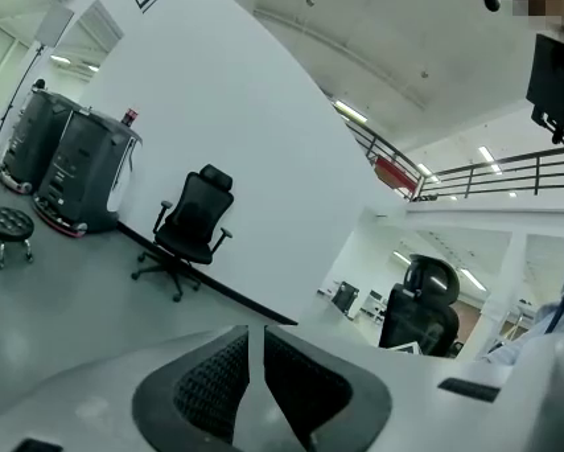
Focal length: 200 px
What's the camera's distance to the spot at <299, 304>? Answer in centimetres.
Approx. 224.5 centimetres.

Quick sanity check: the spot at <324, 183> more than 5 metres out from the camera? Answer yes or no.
No.

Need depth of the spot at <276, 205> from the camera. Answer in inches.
Approx. 83.5 inches.

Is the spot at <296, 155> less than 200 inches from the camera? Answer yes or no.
Yes.

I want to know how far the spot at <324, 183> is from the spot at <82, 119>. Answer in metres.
Approx. 2.415 metres.

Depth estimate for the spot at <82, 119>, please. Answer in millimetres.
Approx. 1046 millimetres.

